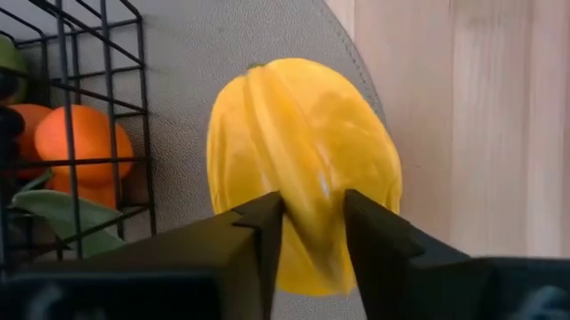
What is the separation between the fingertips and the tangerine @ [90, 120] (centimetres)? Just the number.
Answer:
12.4
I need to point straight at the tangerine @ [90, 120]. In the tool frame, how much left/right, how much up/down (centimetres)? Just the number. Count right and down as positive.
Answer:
(-11.1, -2.2)
